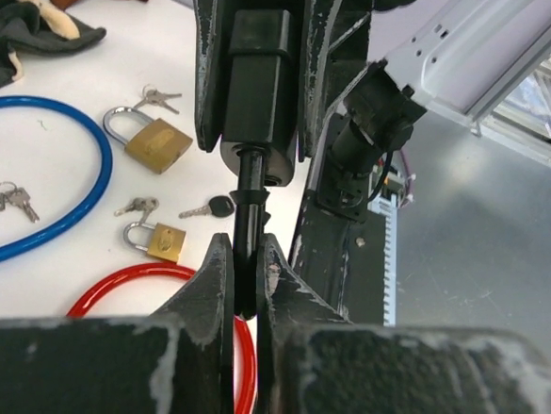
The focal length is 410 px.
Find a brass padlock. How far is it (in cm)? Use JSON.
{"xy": [159, 144], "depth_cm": 46.3}
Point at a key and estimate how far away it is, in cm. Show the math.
Position in the image: (18, 196)
Opposite edges: (11, 191), (39, 218)
Span in the image = √((39 − 11)² + (218 − 191)²) = 39 px
Real span ≈ 3.8 cm
Distance = focal length × real span / span in the image = 410 × 3.8 / 39 = 39.9 cm
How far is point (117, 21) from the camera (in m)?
0.603
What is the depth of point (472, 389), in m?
0.032
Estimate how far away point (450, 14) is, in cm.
41.9
